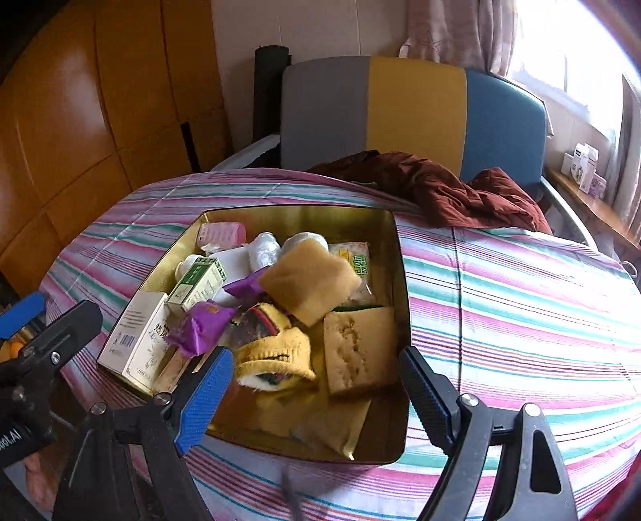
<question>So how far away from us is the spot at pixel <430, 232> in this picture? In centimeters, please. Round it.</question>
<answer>About 35 centimeters.</answer>
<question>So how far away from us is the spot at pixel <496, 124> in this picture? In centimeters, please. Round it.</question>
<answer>About 60 centimeters.</answer>
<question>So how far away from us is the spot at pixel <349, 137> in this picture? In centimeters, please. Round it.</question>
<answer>About 94 centimeters.</answer>
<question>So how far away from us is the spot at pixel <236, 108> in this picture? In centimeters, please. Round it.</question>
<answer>About 106 centimeters.</answer>
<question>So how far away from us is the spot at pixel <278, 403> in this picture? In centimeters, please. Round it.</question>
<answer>About 18 centimeters.</answer>
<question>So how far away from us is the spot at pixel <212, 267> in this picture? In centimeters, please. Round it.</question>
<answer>About 22 centimeters.</answer>
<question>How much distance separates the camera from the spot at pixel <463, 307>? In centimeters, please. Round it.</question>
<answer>25 centimeters or so.</answer>
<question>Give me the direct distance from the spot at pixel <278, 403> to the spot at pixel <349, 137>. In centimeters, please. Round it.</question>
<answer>Best guess: 106 centimeters.</answer>
